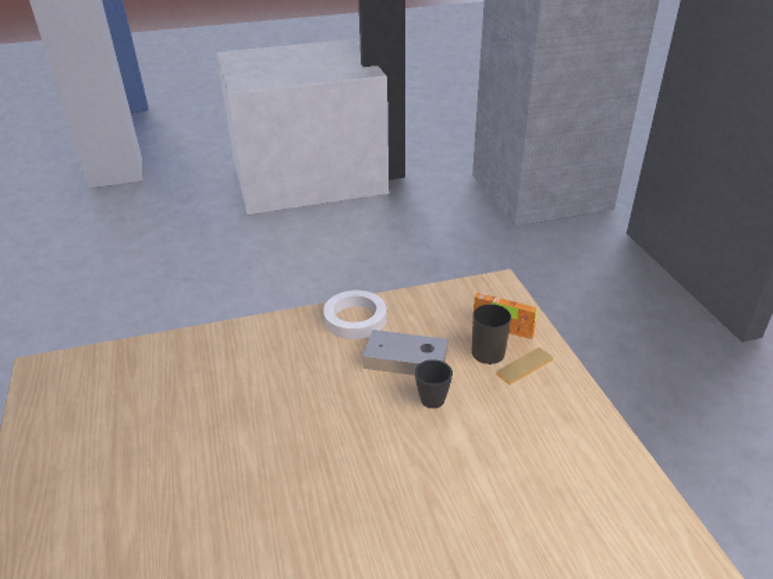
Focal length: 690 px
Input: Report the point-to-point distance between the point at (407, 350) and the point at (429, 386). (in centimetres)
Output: 12.2 cm
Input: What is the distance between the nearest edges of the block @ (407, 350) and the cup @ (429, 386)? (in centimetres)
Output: 2.5 cm
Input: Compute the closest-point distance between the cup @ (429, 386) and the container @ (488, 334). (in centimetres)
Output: 8.8 cm
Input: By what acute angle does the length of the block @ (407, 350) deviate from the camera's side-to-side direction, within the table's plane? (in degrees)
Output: 12 degrees
